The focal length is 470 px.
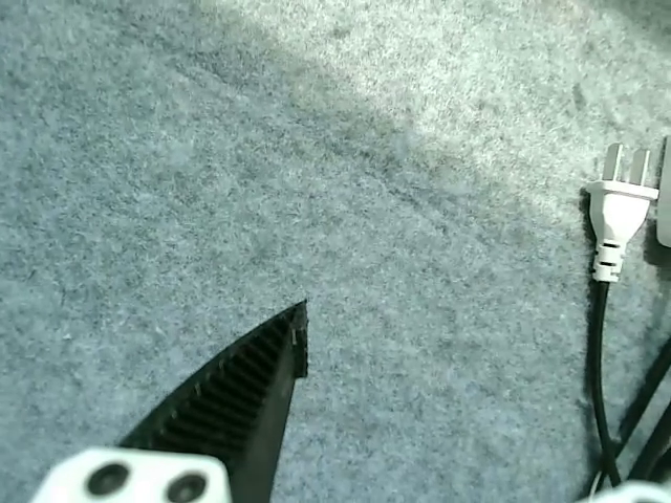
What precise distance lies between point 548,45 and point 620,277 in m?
0.096

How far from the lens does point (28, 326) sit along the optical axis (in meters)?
0.160

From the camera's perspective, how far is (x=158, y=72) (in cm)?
16.8

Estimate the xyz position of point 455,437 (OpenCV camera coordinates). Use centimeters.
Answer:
(4.5, 7.0, 17.8)

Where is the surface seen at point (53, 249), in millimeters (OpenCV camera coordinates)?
(-96, -1, 162)

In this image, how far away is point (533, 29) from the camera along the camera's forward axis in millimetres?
187

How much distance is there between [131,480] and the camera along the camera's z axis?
0.233ft

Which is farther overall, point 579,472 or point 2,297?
point 579,472

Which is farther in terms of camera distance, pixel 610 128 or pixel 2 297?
pixel 610 128

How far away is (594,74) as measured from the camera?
19.0 cm

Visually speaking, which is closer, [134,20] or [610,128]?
[134,20]

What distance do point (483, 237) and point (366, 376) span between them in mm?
69

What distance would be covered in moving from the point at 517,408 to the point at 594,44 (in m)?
0.147

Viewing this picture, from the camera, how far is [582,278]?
186 mm

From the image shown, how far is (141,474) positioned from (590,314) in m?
0.173

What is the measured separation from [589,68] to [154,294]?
0.188 meters

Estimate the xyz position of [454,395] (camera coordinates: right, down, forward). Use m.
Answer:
(0.045, 0.054, 0.179)

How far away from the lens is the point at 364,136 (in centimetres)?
17.7

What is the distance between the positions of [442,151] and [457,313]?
6.2 cm

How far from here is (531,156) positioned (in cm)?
18.5

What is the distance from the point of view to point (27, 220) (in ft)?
0.529
